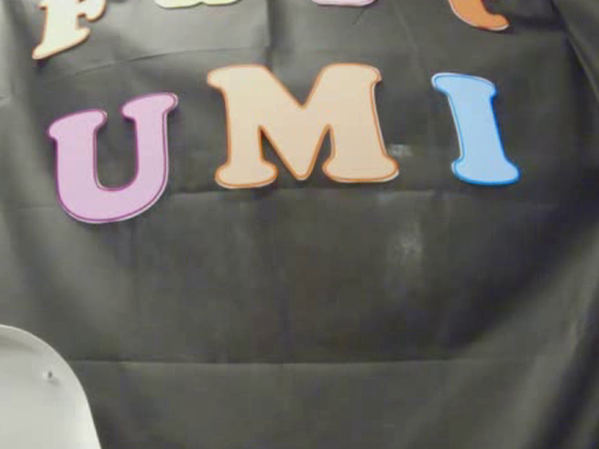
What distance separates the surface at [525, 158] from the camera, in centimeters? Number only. 87.5
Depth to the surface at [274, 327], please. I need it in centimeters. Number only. 80.0
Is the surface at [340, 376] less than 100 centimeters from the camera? yes
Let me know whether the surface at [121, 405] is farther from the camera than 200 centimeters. no
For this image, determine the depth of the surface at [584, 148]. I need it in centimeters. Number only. 90.2
